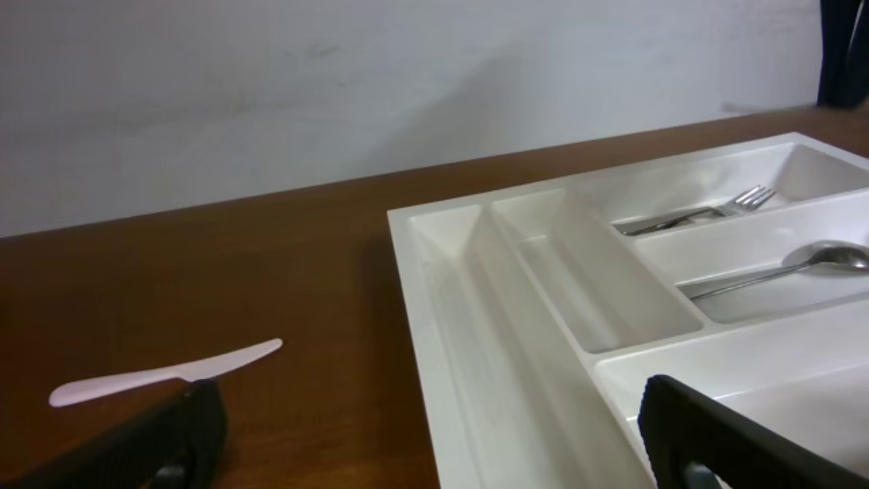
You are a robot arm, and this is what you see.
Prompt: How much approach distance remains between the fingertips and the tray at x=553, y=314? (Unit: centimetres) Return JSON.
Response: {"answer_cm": 16.2}

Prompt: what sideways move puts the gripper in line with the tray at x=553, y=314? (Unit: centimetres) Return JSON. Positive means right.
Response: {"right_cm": 7.5}

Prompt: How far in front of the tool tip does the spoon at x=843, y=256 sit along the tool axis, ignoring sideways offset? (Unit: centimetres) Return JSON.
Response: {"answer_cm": 23.8}

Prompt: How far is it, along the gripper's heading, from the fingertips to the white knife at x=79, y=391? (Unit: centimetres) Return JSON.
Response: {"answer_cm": 18.1}

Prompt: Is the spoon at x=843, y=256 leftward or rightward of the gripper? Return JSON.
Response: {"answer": "right"}

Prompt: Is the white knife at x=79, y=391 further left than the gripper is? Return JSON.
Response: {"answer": true}

